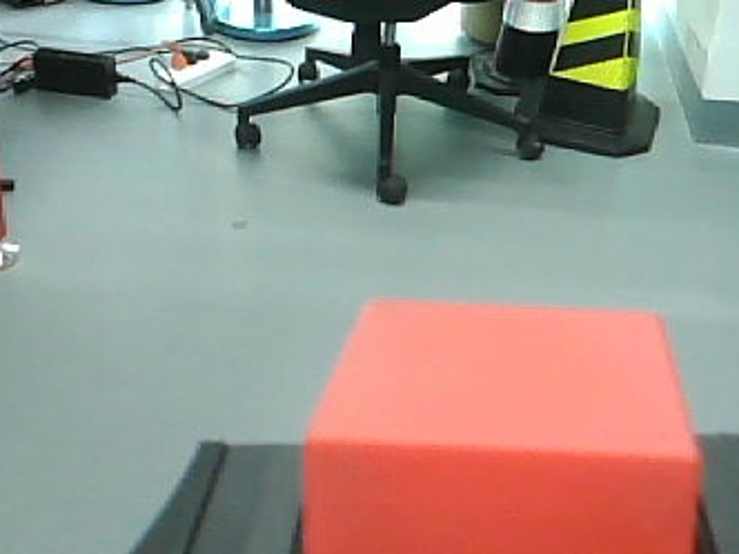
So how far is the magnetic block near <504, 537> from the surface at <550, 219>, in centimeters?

That's roughly 211.7 cm.

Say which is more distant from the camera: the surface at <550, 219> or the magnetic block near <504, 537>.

That's the surface at <550, 219>.

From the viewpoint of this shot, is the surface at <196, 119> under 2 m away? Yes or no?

no

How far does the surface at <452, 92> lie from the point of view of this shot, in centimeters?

Estimated at 238.6 cm.

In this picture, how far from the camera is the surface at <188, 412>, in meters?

1.647 m.

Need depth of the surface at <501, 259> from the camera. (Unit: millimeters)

Roughly 2036 mm from the viewpoint.

